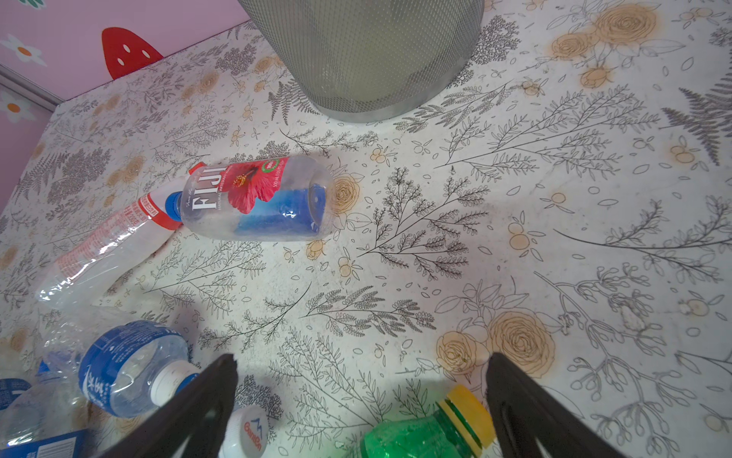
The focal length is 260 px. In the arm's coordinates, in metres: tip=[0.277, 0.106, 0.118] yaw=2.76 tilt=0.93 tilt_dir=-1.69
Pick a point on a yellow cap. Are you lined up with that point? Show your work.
Yellow cap: pixel (471, 415)
Spot straight below the gripper: (410, 360)
Offset right in the picture ≈ 0.037 m
Offset up in the picture ≈ -0.025 m
Picture right, in the arm's axes = (cos(yaw), sin(yaw)) = (cos(2.76), sin(2.76)) = (-0.928, 0.372)
Picture up, in the arm's axes = (-sin(yaw), cos(yaw)) = (-0.372, -0.928)
Move = offset right × picture right + offset up × picture up = 0.037 × (-0.928, 0.372) + (-0.025) × (-0.372, -0.928) = (-0.025, 0.037) m
Target = tip + move = (0.277, 0.106) + (-0.025, 0.037) = (0.252, 0.143) m
Length of the move = √((-0.025)² + 0.037²) = 0.045 m
Lined up (within 0.02 m)? 0.045 ≥ 0.02, so no
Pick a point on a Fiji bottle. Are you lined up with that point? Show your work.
Fiji bottle: pixel (258, 198)
Spot straight below the gripper: (410, 360)
Offset right in the picture ≈ -0.101 m
Offset up in the picture ≈ 0.106 m
Picture right, in the arm's axes = (cos(yaw), sin(yaw)) = (cos(2.76), sin(2.76)) = (-0.928, 0.372)
Picture up, in the arm's axes = (-sin(yaw), cos(yaw)) = (-0.372, -0.928)
Move = offset right × picture right + offset up × picture up = -0.101 × (-0.928, 0.372) + 0.106 × (-0.372, -0.928) = (0.054, -0.136) m
Target = tip + move = (0.277, 0.106) + (0.054, -0.136) = (0.331, -0.030) m
Length of the move = √(0.054² + (-0.136)²) = 0.146 m
Lined up (within 0.02 m)? 0.146 ≥ 0.02, so no
